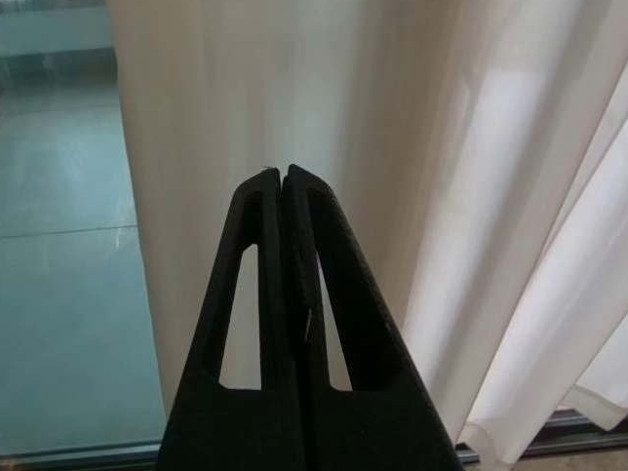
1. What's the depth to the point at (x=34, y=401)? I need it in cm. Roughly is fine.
86 centimeters
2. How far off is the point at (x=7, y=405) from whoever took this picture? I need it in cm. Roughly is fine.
85 centimeters
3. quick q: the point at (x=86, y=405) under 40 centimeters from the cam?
no
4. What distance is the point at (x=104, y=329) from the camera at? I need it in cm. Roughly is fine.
93 centimeters
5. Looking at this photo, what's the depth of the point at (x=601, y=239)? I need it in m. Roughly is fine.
0.70 meters
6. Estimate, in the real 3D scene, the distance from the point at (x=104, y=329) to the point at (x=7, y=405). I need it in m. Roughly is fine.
0.17 meters
